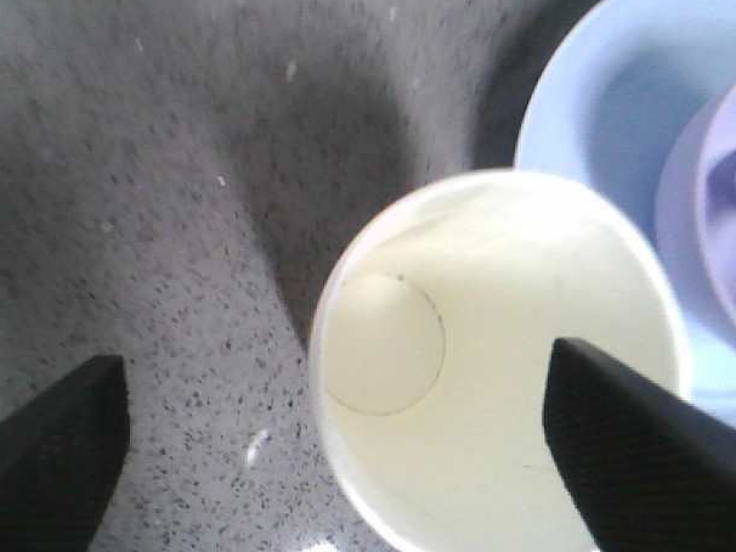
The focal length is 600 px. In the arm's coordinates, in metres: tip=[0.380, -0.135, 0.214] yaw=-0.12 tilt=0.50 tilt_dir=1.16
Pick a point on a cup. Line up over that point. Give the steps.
Cup: at (442, 309)
Where the gripper would land: (322, 371)
Error right in the picture ≈ 0.067 m
Error up in the picture ≈ 0.012 m
Picture right, in the arm's axes = (cos(yaw), sin(yaw)) = (cos(-0.12), sin(-0.12)) = (0.993, -0.120)
Picture up, in the arm's axes = (-sin(yaw), cos(yaw)) = (0.120, 0.993)
Move = error right · picture right + error up · picture up = 0.067 · (0.993, -0.120) + 0.012 · (0.120, 0.993) = (0.068, 0.004) m
Target = tip + move = (0.380, -0.135) + (0.068, 0.004) = (0.448, -0.131) m
Length of the move = √(0.068² + 0.004²) = 0.068 m
Lined up before the move (within 0.02 m)? 0.068 ≥ 0.02, so no
